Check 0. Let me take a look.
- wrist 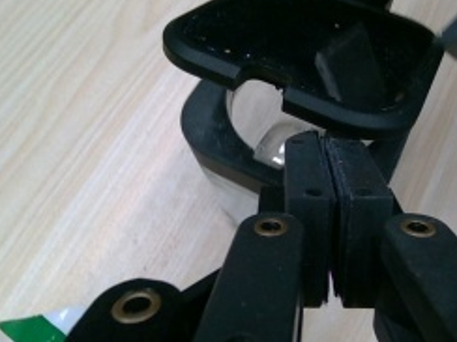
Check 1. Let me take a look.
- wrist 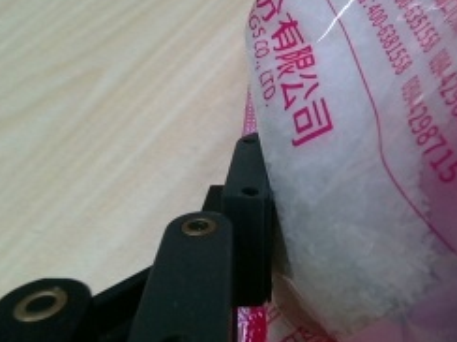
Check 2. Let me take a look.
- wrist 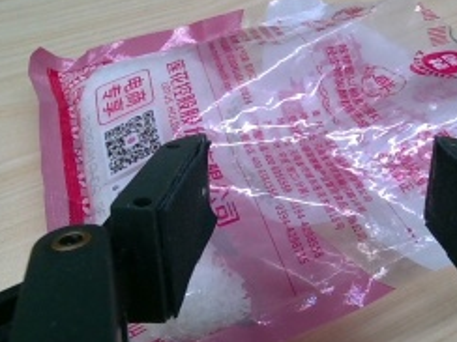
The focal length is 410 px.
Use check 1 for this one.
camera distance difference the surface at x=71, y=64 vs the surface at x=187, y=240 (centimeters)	12.9
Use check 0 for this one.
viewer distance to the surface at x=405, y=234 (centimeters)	6.7
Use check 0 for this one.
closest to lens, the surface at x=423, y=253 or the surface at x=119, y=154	surface at x=423, y=253
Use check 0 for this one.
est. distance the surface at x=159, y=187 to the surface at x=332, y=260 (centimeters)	15.2
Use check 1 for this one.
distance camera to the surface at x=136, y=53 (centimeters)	19.4
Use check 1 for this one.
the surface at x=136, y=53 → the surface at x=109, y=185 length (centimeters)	6.8
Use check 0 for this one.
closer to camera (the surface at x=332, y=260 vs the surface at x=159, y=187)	surface at x=332, y=260
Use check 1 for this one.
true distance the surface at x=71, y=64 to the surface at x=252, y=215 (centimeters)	15.5
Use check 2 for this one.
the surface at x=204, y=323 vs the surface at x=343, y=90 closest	surface at x=204, y=323
